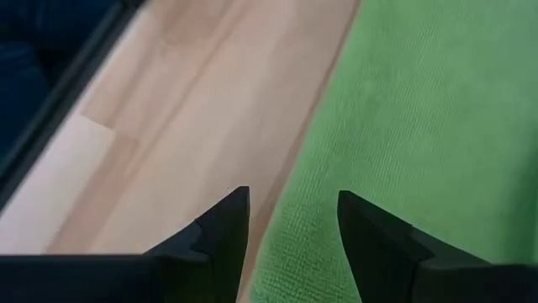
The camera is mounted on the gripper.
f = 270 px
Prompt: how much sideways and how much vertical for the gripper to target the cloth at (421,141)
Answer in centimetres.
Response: Roughly 7.3 centimetres to the right and 0.9 centimetres up.

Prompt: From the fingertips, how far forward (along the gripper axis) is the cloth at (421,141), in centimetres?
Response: Around 4.5 centimetres to go.

